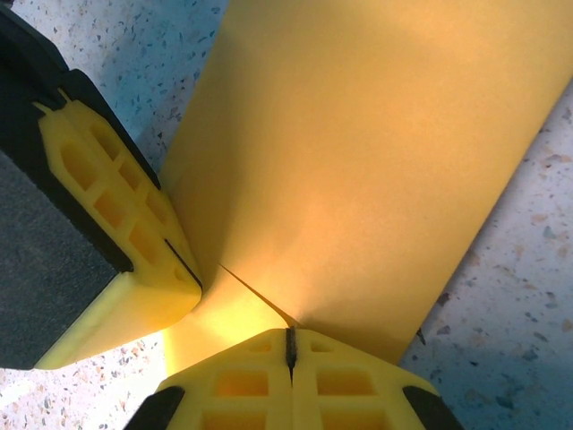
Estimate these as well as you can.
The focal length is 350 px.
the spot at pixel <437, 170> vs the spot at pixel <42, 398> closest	The spot at pixel <437, 170>
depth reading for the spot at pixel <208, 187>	11.2 centimeters
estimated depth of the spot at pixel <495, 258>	7.7 centimeters
